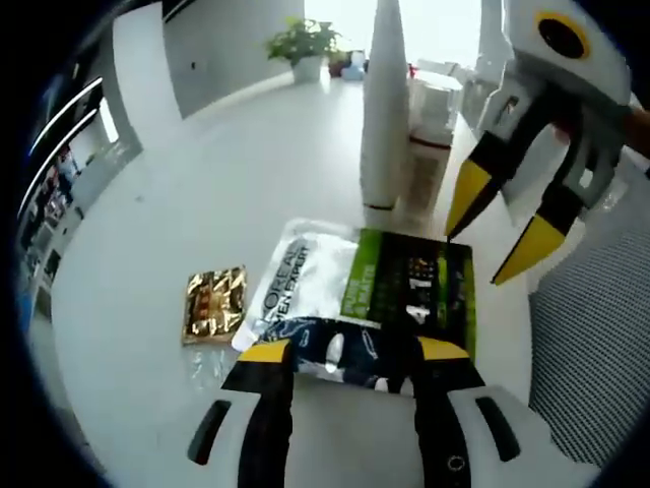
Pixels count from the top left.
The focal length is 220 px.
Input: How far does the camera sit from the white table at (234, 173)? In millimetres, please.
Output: 255 millimetres
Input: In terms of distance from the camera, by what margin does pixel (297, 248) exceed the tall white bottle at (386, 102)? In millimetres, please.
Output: 83 millimetres
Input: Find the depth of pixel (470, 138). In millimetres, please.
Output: 300 millimetres
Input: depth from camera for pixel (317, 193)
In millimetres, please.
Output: 212 millimetres
